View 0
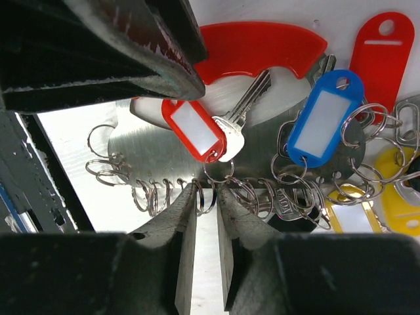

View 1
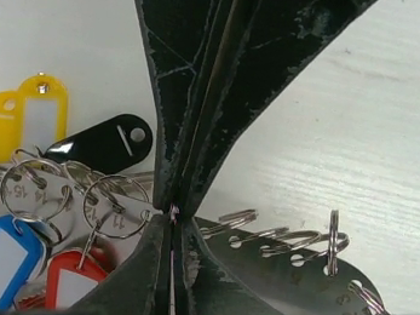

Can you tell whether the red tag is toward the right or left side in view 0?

right

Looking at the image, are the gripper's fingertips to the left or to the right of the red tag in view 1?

right

